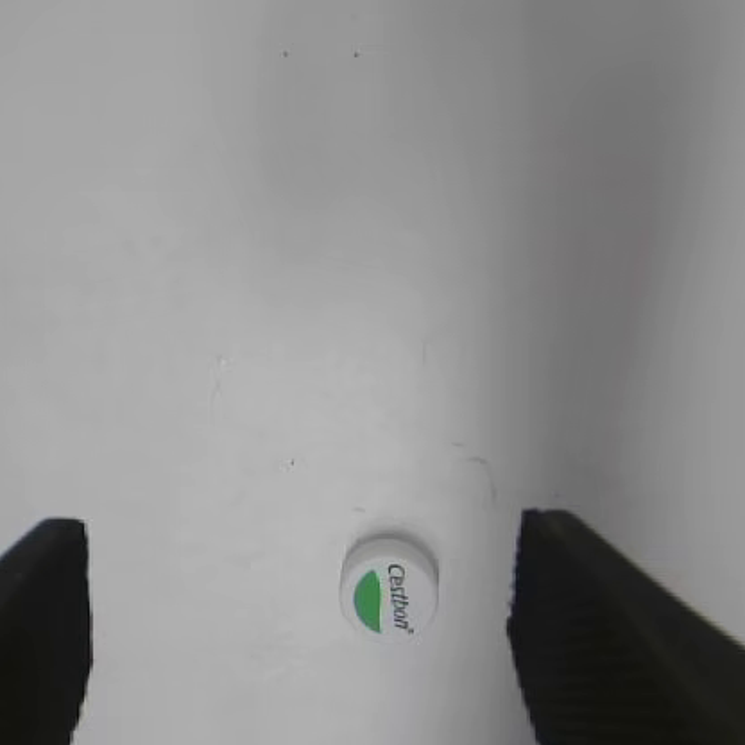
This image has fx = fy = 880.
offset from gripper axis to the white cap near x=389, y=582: 0.030 metres right / 0.097 metres down
